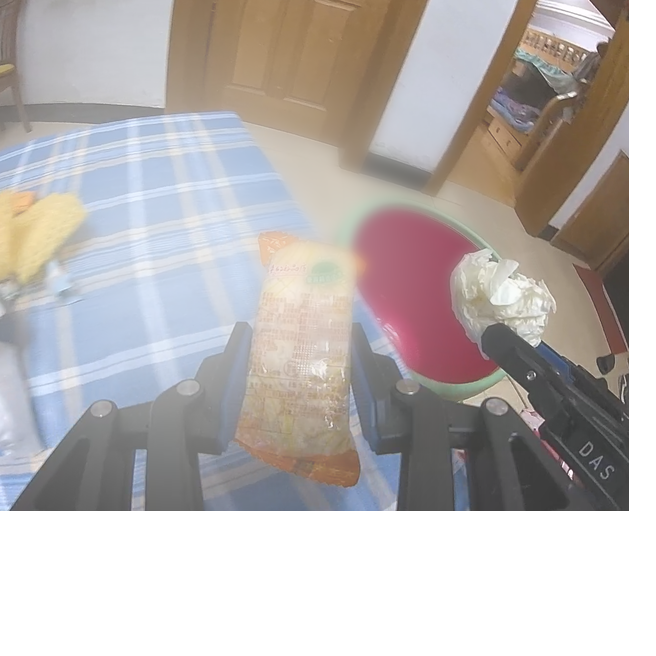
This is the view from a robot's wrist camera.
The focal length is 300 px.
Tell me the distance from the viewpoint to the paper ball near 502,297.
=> 13.3 centimeters
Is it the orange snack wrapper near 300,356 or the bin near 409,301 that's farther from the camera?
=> The bin
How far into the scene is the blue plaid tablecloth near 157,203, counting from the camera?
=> 23.5 centimeters
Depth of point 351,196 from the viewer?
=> 127.1 centimeters
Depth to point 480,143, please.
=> 265.8 centimeters
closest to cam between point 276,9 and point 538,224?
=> Point 276,9
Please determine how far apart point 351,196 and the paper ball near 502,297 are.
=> 117.2 centimeters
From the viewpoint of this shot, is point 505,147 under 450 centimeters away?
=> Yep
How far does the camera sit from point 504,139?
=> 278.1 centimeters
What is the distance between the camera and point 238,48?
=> 116.9 centimeters
